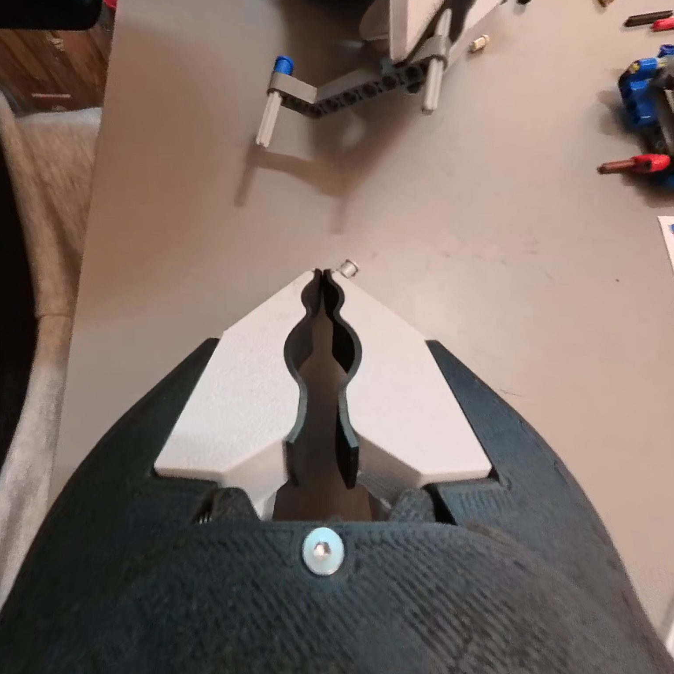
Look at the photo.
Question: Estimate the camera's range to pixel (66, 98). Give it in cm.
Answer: 71.5

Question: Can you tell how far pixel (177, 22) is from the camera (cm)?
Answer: 16.7

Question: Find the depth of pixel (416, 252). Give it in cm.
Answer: 16.2

